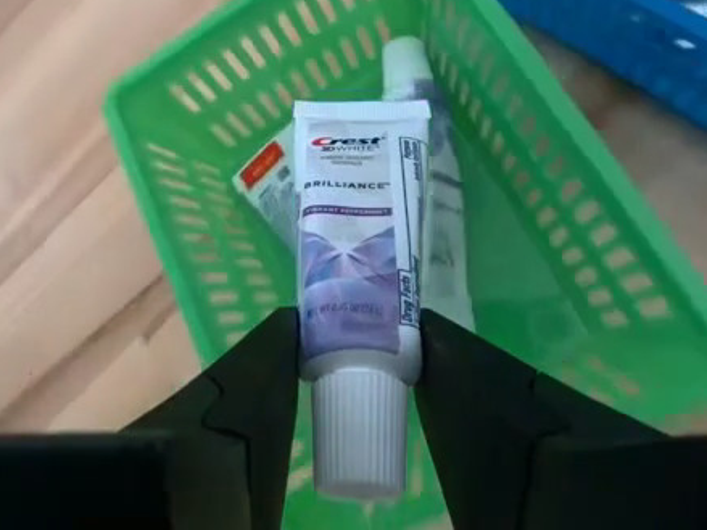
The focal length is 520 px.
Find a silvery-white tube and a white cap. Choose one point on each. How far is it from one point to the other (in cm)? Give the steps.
Silvery-white tube: at (359, 140), depth ≈ 10.5 cm
White cap: at (359, 395), depth ≈ 8.5 cm
Gap in the image plane ≈ 4.5 cm
Depth gap = 10.5 - 8.5 = 2.0 cm
Straight-line distance = √(gap in the image plane² + depth gap²) = √(4.5² + 2.0²) = 4.9 cm
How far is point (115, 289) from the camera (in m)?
0.226
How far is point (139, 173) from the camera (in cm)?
16.2
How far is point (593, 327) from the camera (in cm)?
15.7
